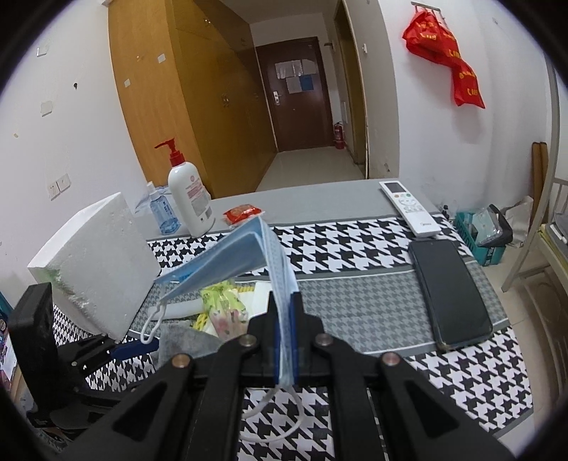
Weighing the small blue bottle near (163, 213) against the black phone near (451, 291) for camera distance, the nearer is the black phone.
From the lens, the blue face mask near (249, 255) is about 130 mm away.
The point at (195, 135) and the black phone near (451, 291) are 1557 mm apart.
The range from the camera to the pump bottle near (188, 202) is 373 mm.
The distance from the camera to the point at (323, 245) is 325 mm.
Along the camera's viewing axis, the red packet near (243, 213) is 398 mm out.
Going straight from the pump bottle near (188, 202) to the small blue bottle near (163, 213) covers 114 mm.
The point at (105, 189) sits 1089 mm from the camera.
